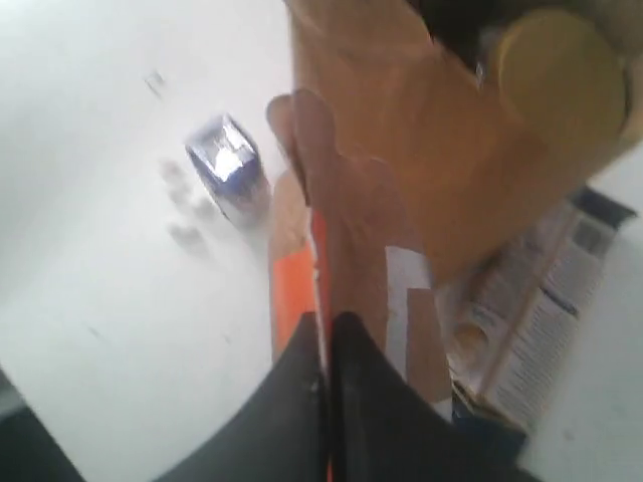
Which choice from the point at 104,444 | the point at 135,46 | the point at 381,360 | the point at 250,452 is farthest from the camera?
the point at 135,46

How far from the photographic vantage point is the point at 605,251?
46.2cm

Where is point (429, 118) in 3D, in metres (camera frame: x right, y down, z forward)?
(0.066, -0.060, 0.301)

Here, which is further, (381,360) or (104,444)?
(104,444)

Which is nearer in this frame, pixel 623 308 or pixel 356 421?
pixel 356 421

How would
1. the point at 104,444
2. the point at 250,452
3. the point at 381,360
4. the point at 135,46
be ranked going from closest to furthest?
the point at 250,452
the point at 381,360
the point at 104,444
the point at 135,46

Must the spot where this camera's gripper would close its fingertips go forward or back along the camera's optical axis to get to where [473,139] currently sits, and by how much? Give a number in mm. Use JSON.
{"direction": "forward", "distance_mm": 180}

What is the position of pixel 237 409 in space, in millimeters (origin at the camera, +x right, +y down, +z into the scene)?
(-72, 167, 435)

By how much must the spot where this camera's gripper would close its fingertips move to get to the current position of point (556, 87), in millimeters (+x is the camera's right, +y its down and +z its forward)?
(137, -111, 173)

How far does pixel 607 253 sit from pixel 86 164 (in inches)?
20.28

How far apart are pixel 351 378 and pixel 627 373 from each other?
1.554 ft

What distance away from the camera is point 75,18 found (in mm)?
569

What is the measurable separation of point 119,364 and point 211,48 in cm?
34.6

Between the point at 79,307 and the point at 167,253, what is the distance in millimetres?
91

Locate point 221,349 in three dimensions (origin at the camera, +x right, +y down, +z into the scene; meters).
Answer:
(-0.090, 0.120, 0.452)

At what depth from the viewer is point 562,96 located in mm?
294

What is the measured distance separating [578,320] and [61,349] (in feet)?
1.534

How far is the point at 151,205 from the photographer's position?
0.498m

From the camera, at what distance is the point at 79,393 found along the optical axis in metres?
0.437

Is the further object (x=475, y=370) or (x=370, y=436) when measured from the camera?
(x=475, y=370)

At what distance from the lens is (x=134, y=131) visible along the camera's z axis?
525 mm

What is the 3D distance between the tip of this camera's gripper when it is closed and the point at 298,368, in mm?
31

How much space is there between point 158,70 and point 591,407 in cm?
54.4

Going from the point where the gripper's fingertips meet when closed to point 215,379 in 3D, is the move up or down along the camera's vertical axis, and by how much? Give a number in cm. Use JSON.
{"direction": "down", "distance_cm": 10.9}

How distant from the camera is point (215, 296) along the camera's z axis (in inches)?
18.45

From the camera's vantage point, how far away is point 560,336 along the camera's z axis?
0.457m

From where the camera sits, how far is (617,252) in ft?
1.631
